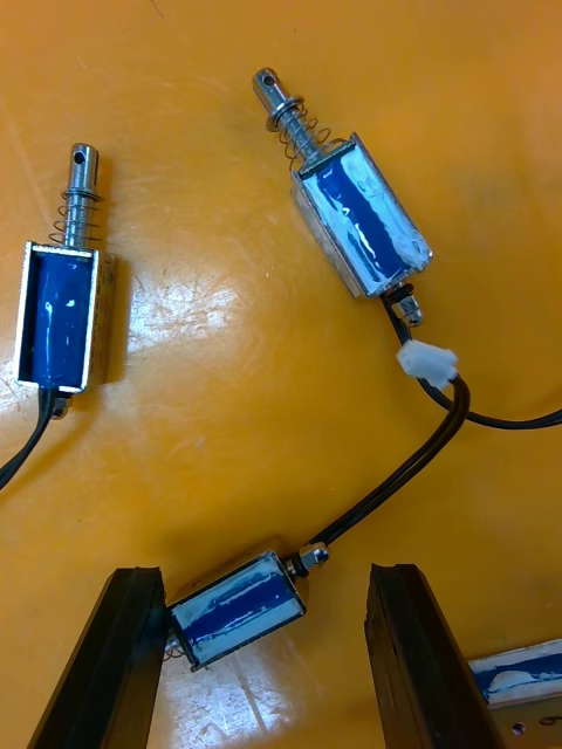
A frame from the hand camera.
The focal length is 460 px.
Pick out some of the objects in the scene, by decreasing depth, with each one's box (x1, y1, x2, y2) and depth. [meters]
- blue metal solenoid: [14, 143, 114, 418]; 0.096 m
- blue metal solenoid: [253, 68, 432, 327]; 0.092 m

